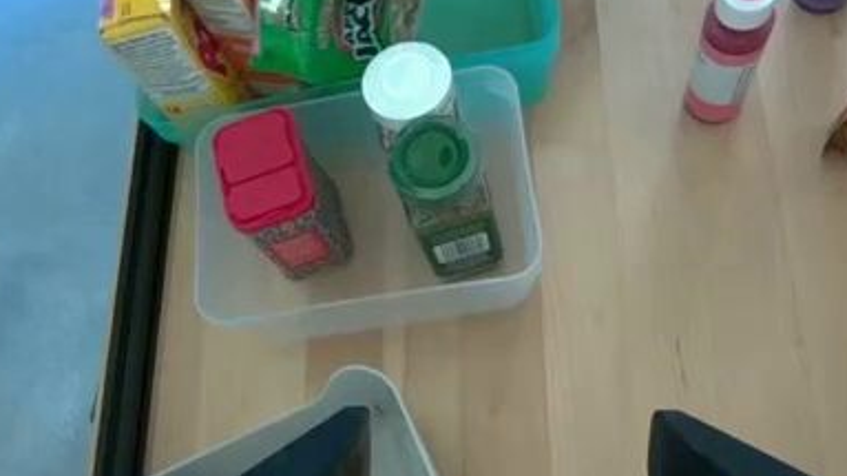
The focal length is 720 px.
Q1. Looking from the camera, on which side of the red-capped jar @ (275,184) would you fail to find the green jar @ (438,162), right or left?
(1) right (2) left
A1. 2

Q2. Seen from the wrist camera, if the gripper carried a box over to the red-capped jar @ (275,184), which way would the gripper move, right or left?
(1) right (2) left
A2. 2

